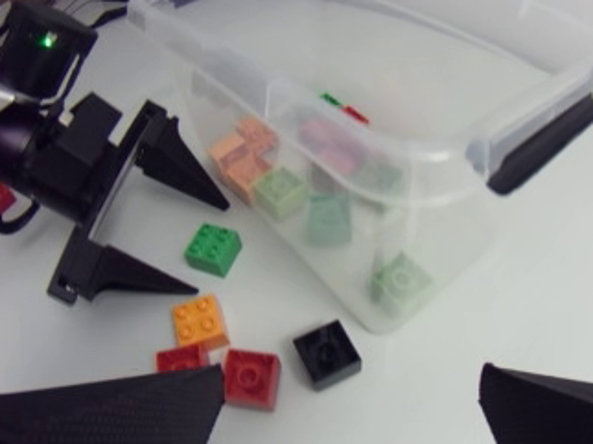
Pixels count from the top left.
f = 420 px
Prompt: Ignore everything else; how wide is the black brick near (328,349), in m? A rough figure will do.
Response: My estimate is 0.03 m.

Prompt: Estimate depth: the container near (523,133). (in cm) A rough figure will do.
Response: Approximately 14 cm.

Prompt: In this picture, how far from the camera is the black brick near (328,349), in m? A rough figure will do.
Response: 0.26 m.

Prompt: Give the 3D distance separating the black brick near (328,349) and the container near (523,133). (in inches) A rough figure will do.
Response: approx 7 in

